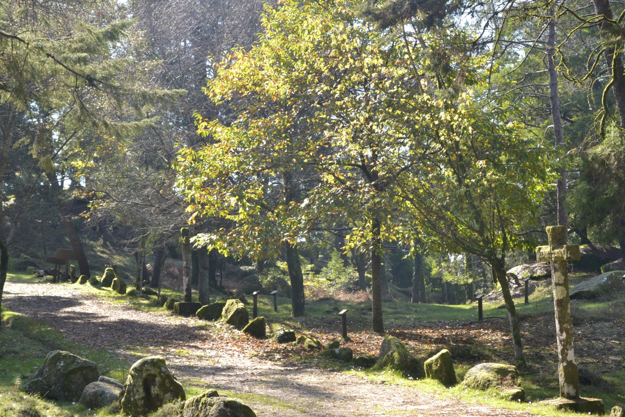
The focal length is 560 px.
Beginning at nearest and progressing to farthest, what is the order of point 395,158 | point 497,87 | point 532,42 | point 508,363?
point 508,363 < point 395,158 < point 532,42 < point 497,87

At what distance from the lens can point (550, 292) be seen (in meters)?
22.9

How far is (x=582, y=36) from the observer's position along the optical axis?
101 ft

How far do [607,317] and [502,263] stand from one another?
19.9 feet

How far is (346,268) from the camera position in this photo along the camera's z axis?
39.9m

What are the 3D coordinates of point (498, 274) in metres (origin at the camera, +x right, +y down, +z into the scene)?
(4.34, 1.53, 12.89)

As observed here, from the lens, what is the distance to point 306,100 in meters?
18.0

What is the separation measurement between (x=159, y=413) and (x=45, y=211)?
3448cm

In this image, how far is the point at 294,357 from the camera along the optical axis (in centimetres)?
1535

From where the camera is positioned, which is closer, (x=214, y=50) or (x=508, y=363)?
(x=508, y=363)

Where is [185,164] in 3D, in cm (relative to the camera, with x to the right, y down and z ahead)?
(-383, -133, 1711)

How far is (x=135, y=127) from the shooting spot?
560 inches

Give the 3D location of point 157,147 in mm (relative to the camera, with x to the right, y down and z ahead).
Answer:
(-6613, -2602, 24213)

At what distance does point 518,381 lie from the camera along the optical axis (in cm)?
1076

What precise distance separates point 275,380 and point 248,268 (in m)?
23.4

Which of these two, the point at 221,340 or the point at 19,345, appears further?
the point at 221,340

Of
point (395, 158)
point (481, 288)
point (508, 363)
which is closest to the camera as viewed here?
point (508, 363)

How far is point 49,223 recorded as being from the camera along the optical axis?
41146 mm

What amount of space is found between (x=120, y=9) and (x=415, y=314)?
17962mm

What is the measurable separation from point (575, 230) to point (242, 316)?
1528cm

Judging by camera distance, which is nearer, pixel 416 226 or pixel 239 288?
pixel 416 226

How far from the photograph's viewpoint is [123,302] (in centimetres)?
2524

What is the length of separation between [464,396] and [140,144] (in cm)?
1800
